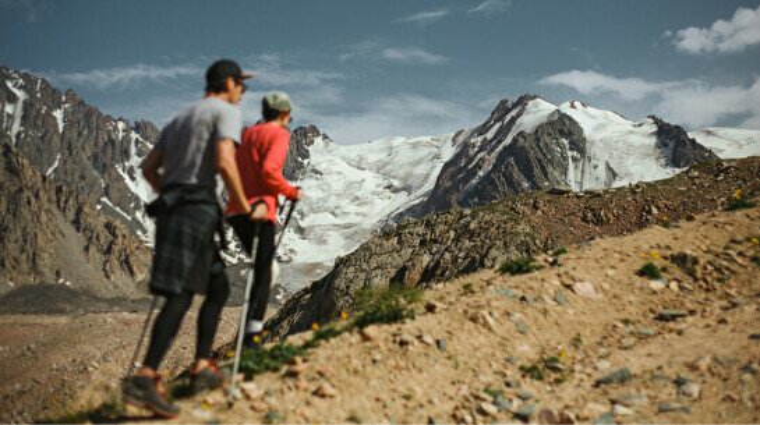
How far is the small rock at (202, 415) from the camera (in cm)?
612.5
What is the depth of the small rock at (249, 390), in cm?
665.6
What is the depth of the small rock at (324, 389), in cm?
683.6
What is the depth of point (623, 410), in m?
7.238
